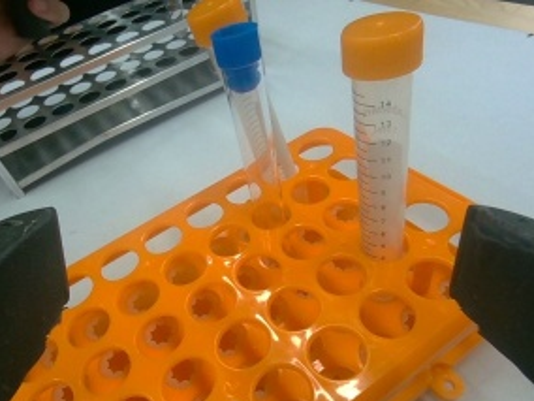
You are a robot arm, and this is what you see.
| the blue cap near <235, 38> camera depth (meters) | 0.131 |
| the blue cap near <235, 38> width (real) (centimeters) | 1.4 |
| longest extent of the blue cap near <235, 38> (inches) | 0.8 |
